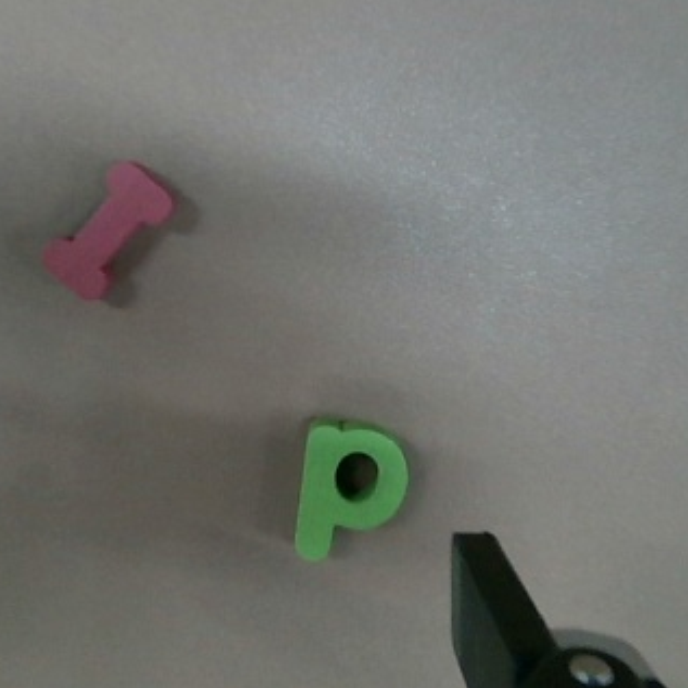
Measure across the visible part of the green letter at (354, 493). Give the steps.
Actual size ≈ 2.3 cm
Endpoints: (303, 487), (402, 500)
Size in the image = √((402 - 303)² + (500 - 487)²) = 100 px
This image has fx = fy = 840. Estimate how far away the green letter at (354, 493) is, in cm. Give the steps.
Distance from the camera = focal length · actual size / size in the image = 840 · 2.3 / 100 = 19.3 cm
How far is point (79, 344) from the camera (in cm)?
20.1
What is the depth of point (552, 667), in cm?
10.6
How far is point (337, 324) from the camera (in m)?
0.20
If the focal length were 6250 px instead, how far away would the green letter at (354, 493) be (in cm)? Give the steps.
Distance from the camera = focal length · actual size / size in the image = 6250 · 2.3 / 100 = 143.7 cm
